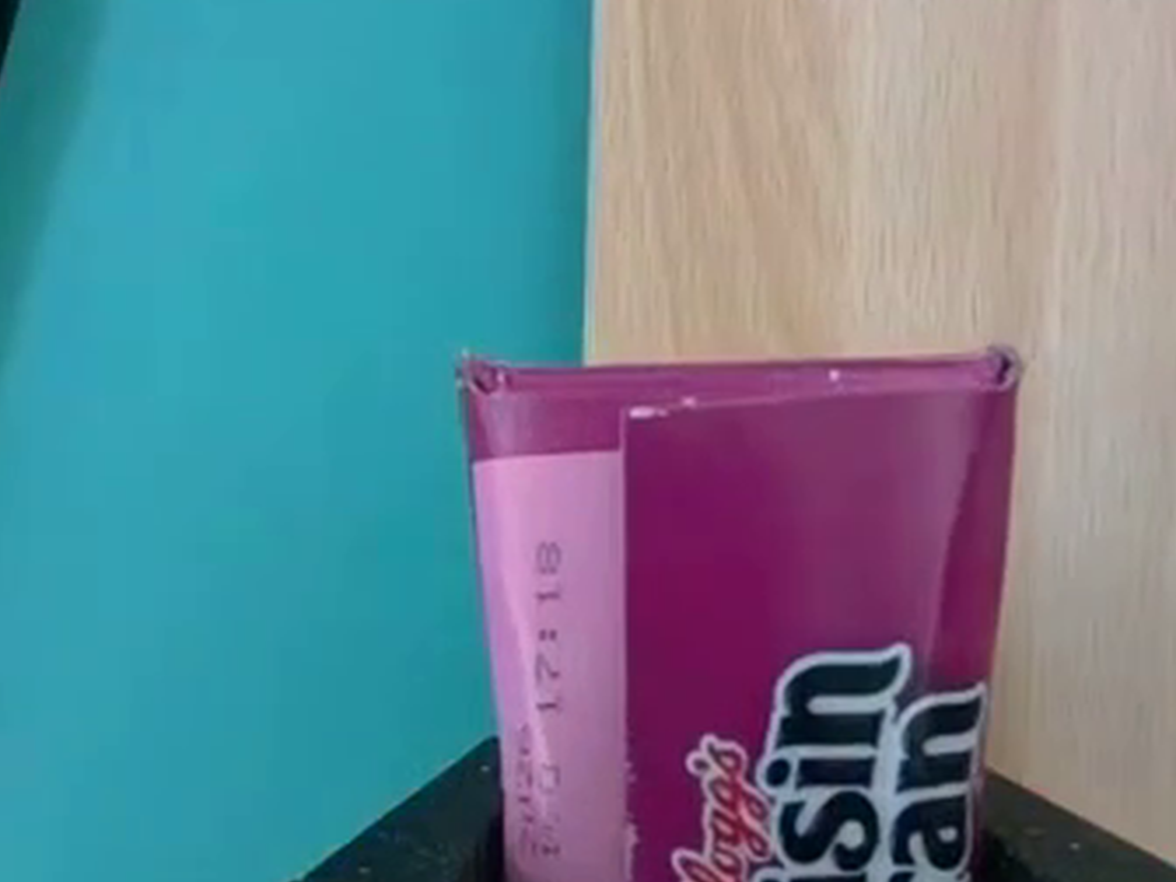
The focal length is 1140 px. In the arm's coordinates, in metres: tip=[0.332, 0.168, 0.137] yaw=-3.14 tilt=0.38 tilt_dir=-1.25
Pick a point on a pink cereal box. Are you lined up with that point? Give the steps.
Pink cereal box: pixel (747, 754)
Spot straight below the gripper: (718, 787)
Offset right in the image ≈ 0.004 m
Offset up in the image ≈ 0.007 m
Image right, in the arm's axes = (cos(yaw), sin(yaw)) = (cos(-3.14), sin(-3.14)) = (-1.000, -0.002)
Image up, in the arm's axes = (-sin(yaw), cos(yaw)) = (0.002, -1.000)
Move = offset right · image right + offset up · image up = 0.004 · (-1.000, -0.002) + 0.007 · (0.002, -1.000) = (-0.004, -0.007) m
Goal = tip + move = (0.332, 0.168) + (-0.004, -0.007) = (0.328, 0.161) m
Distance to move = √((-0.004)² + (-0.007)²) = 0.008 m
Lined up (within 0.02 m)? 0.008 < 0.02, so yes
